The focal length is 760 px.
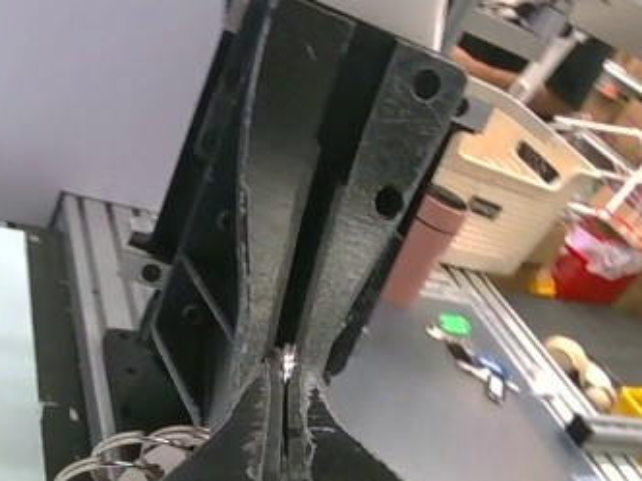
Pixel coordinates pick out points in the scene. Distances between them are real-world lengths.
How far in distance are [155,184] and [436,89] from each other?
61.6 cm

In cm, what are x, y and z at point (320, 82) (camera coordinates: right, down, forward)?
(0.0, -4.0, 19.6)

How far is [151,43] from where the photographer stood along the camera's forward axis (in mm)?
703

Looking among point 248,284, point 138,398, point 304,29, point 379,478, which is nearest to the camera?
point 379,478

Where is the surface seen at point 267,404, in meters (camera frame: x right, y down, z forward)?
(-0.008, 0.025, 0.115)

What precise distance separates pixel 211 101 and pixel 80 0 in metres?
0.518

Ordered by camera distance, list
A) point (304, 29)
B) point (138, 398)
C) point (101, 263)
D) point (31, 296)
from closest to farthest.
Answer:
point (304, 29) < point (138, 398) < point (31, 296) < point (101, 263)

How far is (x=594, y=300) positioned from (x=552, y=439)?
2.831m

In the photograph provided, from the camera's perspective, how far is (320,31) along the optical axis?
0.197m

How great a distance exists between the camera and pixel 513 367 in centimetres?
86.4

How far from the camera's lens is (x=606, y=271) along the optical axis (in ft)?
10.924

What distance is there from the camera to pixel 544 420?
793 millimetres

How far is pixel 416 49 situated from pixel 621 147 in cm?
418.7

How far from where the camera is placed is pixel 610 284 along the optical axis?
3.402 metres

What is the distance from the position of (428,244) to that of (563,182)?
0.978 feet

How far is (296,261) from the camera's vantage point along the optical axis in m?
0.183

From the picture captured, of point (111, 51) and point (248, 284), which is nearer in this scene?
point (248, 284)

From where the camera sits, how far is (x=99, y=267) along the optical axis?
674mm

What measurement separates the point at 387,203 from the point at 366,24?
48mm

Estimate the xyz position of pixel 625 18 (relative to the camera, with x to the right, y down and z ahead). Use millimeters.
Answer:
(373, -272, 954)

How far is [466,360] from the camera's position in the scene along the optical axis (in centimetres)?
82.6

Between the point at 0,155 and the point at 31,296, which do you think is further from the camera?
the point at 0,155

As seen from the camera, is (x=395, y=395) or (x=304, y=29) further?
(x=395, y=395)
